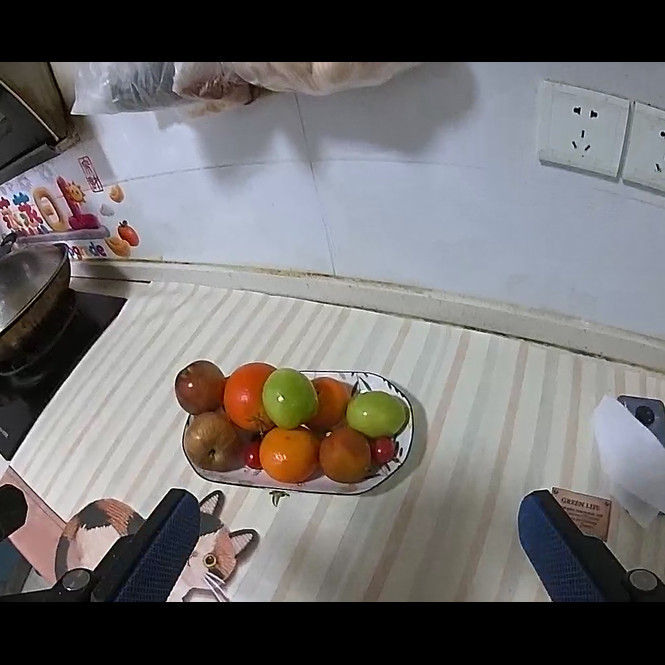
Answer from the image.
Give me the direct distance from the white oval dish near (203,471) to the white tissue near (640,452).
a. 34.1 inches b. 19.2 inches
b. 19.2 inches
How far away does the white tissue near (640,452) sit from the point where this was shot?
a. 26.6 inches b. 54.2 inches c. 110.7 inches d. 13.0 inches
d. 13.0 inches
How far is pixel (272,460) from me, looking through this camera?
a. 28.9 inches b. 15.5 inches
b. 15.5 inches
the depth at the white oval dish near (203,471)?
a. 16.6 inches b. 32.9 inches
a. 16.6 inches
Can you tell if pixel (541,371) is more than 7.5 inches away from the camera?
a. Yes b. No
a. Yes
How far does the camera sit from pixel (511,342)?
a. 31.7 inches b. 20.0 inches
b. 20.0 inches
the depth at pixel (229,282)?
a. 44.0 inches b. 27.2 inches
b. 27.2 inches
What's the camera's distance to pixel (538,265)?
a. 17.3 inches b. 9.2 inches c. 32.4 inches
a. 17.3 inches
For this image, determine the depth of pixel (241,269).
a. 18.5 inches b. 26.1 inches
b. 26.1 inches
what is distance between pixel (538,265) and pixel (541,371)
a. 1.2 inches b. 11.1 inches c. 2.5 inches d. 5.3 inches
d. 5.3 inches
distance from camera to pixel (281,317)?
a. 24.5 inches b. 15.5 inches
a. 24.5 inches
